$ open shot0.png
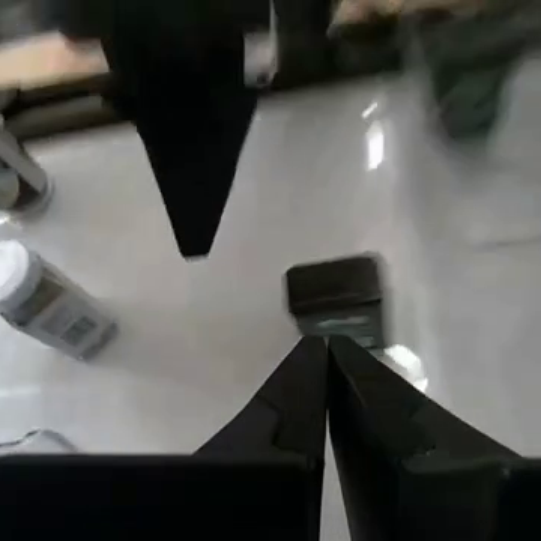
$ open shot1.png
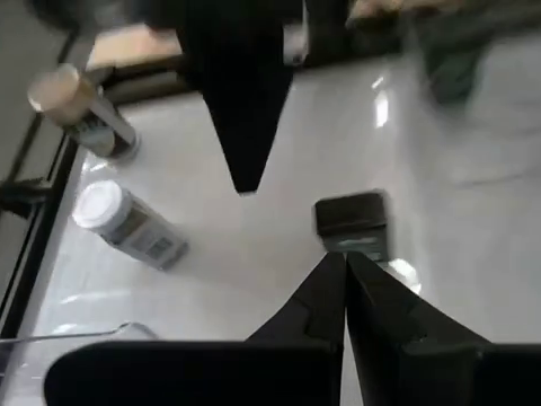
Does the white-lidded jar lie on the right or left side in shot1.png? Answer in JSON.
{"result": "left"}
